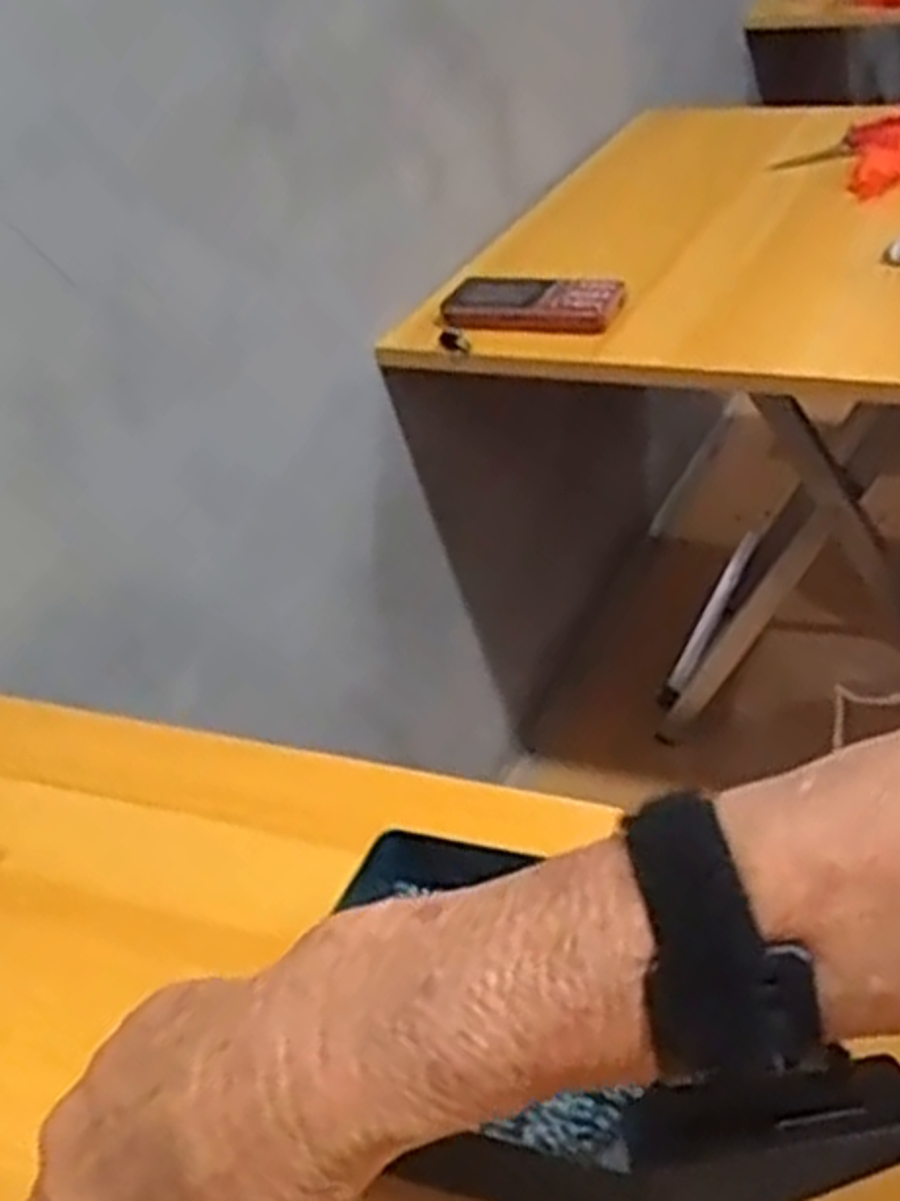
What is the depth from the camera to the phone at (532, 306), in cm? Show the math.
Edges: (441, 302), (622, 306)
Actual size across the line of sight ≈ 13.0 cm
Size in pixels = √((622 − 441)² + (306 − 302)²) = 181 px
Focal length ≈ 1280 px
Distance = focal length × actual size / size in pixels = 1280 × 13.0 / 181 = 91.9 cm
